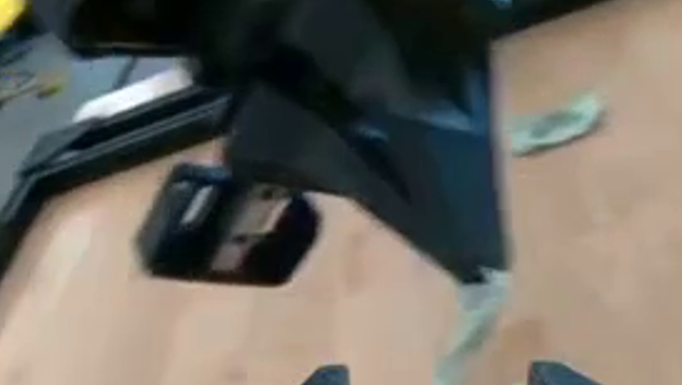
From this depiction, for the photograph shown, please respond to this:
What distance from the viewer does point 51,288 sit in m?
0.529

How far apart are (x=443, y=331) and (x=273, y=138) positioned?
0.173 m

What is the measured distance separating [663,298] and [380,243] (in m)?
0.153

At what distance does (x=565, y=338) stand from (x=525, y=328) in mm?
19

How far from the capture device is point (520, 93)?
50.3 centimetres

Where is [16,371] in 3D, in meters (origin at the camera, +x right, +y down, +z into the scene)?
(-0.187, 0.104, 0.464)

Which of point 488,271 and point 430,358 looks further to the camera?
point 430,358

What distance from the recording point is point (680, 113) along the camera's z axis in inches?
16.62

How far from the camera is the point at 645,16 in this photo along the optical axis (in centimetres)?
52.2

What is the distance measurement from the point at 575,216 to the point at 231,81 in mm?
219

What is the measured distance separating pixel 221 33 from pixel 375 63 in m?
0.052

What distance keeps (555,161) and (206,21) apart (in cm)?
25.8

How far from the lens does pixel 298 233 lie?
279mm

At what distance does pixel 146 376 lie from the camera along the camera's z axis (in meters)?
0.414

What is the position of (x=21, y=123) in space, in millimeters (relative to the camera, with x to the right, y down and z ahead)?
(-1431, -302, 3676)

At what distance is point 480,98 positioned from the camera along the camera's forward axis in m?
0.206

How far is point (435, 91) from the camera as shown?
0.653 feet

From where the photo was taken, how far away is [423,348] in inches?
13.88

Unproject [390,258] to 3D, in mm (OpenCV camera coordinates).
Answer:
(26, 34, 415)
